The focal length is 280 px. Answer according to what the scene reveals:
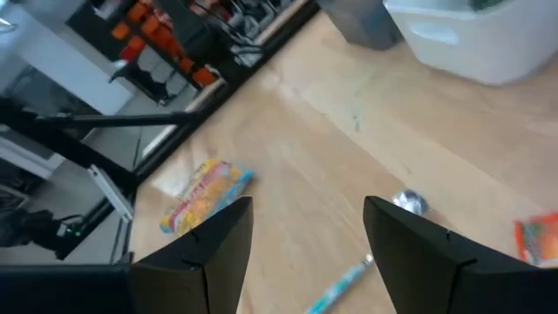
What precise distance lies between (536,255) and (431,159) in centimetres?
11.6

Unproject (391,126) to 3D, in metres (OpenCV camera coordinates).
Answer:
(0.120, -0.035, 0.301)

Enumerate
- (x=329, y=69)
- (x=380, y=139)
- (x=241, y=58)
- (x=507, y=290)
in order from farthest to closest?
(x=241, y=58), (x=329, y=69), (x=380, y=139), (x=507, y=290)

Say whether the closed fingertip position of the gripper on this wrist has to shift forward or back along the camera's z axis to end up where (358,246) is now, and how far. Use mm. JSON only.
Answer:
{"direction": "forward", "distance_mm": 136}

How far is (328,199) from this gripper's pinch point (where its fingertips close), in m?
0.194

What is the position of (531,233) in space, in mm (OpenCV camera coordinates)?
(137, 41, 152)

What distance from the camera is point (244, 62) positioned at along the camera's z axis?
24.63 inches

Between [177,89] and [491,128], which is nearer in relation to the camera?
[491,128]

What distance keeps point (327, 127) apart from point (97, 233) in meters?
0.630

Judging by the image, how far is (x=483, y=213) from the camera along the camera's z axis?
0.200 meters

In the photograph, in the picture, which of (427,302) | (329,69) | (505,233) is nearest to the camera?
(427,302)

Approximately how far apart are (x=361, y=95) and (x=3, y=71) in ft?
17.978

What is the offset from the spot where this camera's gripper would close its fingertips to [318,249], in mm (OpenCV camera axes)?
(26, 68, 159)

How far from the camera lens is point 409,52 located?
352 millimetres

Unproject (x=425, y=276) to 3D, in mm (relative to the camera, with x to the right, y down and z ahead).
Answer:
(36, 29, 69)

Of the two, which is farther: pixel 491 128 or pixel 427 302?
pixel 491 128

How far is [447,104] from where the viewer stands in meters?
0.272

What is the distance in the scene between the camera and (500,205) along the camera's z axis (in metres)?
0.196

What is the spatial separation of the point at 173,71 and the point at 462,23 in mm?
2683

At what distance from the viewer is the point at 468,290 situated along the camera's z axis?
5.5 centimetres

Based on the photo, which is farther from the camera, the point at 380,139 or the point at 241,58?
the point at 241,58

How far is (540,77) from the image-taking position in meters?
0.232

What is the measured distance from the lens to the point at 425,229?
0.246ft

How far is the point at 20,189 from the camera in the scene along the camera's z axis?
172.70 inches

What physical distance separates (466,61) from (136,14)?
2.584 meters

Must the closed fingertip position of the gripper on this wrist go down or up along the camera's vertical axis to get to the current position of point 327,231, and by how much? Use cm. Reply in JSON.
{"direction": "down", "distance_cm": 5.2}

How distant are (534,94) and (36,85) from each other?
5552 mm
